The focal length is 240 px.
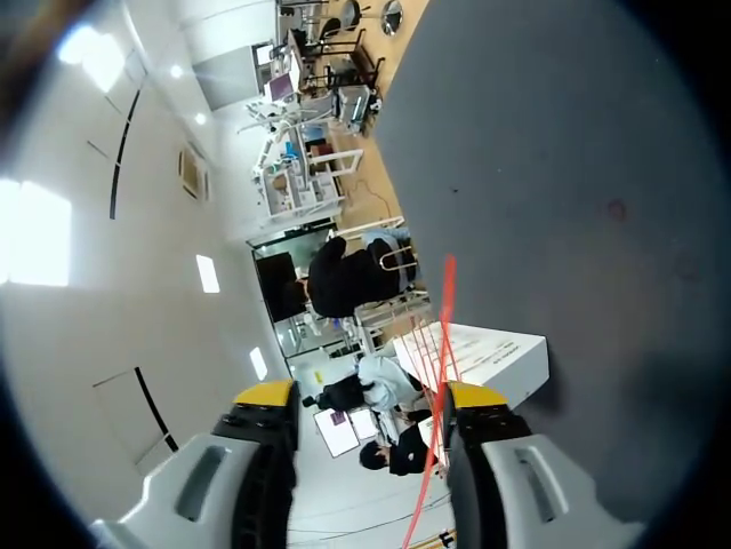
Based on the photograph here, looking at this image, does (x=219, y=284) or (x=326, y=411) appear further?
(x=219, y=284)

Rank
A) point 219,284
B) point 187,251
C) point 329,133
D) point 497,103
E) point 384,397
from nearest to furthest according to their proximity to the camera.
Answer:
point 497,103 → point 384,397 → point 187,251 → point 219,284 → point 329,133

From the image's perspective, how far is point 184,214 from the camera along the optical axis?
2613mm

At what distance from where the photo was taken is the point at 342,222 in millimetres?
5290

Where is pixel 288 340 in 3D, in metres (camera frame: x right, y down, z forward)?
(-2.025, 1.476, 5.508)

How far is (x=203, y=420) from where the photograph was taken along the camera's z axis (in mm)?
1789

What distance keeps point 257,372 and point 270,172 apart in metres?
3.624

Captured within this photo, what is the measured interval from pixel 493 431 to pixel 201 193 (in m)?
4.658

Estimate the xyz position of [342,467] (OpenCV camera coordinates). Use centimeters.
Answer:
(-43.2, 275.4, 273.8)

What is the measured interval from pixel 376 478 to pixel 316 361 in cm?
359.5

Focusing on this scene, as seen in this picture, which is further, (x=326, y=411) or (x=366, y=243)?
(x=326, y=411)

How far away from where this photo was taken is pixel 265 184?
4235 millimetres

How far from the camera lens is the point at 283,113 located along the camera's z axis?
2.119 m

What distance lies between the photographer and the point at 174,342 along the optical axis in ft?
5.984

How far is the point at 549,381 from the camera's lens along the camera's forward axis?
0.225 meters

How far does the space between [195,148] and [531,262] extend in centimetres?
487.2

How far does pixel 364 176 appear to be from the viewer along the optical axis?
3.011m

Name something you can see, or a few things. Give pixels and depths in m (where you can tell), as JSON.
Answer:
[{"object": "tape strand", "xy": [448, 292]}, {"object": "white block", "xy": [486, 360], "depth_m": 0.244}]
